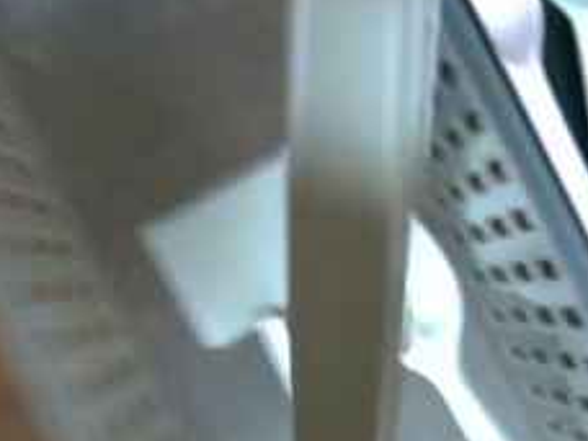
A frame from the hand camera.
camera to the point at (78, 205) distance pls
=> 27.6 centimeters
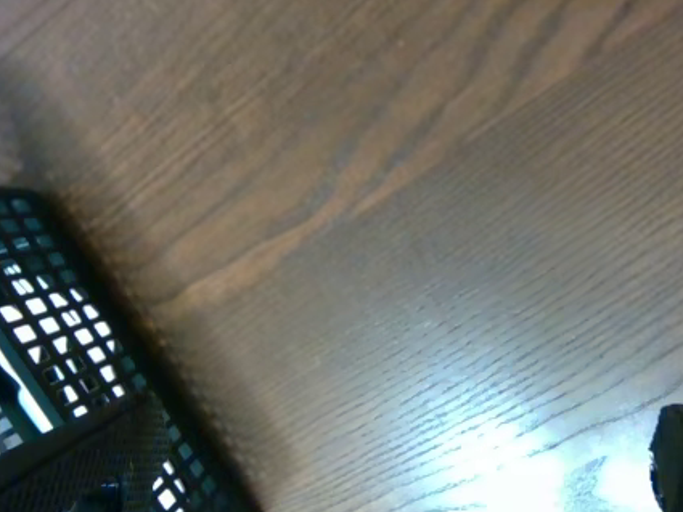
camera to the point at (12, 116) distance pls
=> 34.1 centimeters
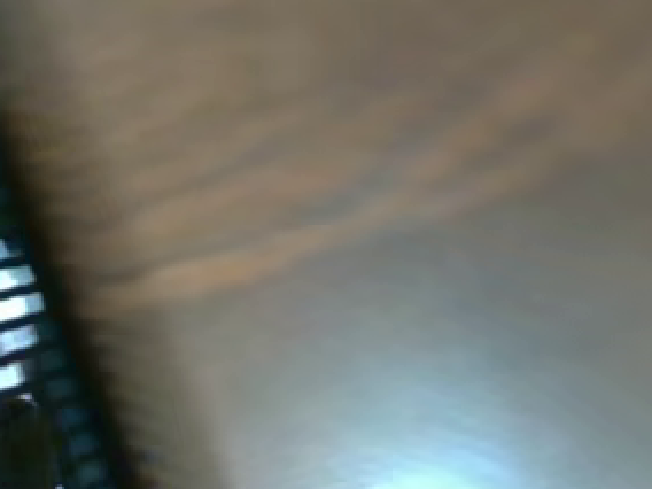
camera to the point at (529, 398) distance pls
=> 28.6 centimeters
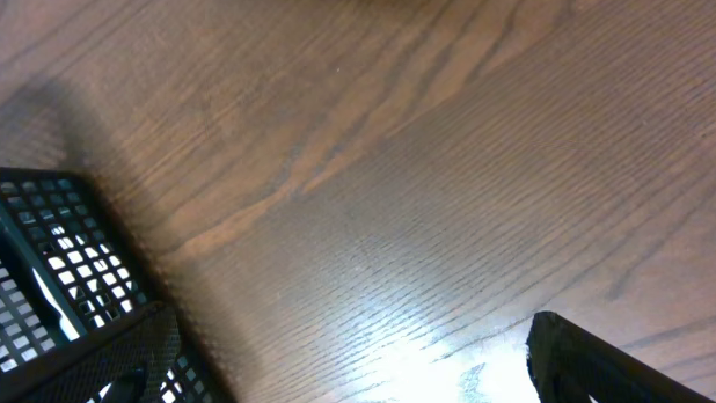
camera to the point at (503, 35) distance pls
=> 25.1 centimeters
